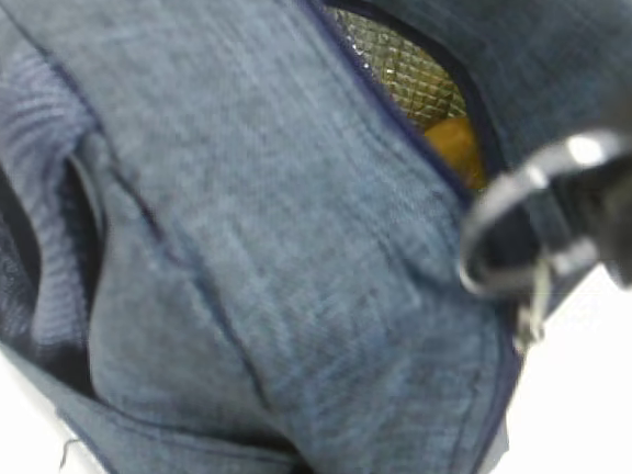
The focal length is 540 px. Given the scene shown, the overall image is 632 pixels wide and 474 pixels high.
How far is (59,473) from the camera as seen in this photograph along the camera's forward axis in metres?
0.245

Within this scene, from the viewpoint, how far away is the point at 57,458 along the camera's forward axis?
0.813 ft

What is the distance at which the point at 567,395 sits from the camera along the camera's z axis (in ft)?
0.870

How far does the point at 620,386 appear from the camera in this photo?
0.269m

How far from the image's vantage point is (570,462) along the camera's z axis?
25.2cm

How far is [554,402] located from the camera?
0.263 m

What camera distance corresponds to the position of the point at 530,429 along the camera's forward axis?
258 millimetres

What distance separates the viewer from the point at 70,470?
24.5 centimetres

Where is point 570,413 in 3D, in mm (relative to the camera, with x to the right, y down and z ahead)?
(122, 85, 262)

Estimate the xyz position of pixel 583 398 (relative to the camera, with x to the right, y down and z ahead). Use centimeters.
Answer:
(13.0, 7.9, 26.5)

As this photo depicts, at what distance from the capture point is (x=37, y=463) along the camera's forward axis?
9.74 inches
